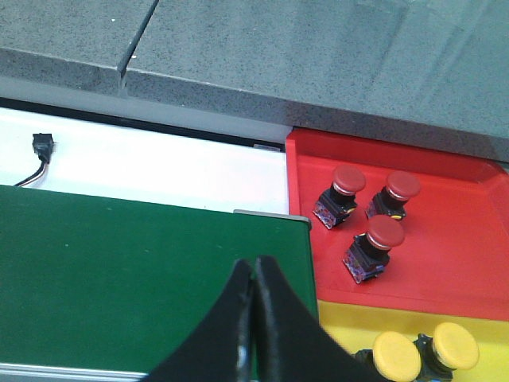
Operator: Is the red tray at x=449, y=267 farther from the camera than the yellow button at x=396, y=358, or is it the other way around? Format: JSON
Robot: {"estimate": "red tray"}
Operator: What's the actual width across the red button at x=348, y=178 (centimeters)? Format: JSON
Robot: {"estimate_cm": 3.6}
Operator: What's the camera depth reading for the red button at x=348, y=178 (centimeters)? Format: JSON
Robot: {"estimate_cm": 42.9}
